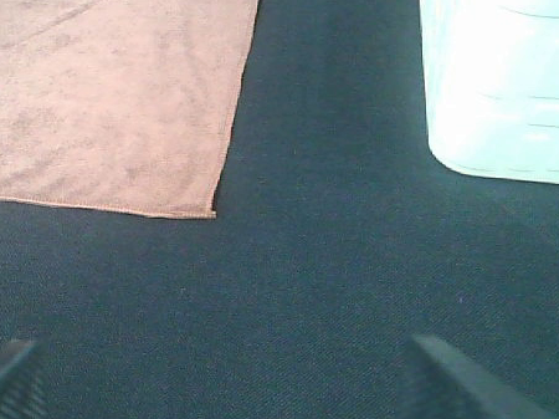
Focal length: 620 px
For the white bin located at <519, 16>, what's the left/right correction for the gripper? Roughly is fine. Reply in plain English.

18 cm right to line up with the white bin located at <519, 16>.

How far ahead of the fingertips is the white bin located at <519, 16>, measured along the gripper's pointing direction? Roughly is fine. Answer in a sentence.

It's 27 cm.

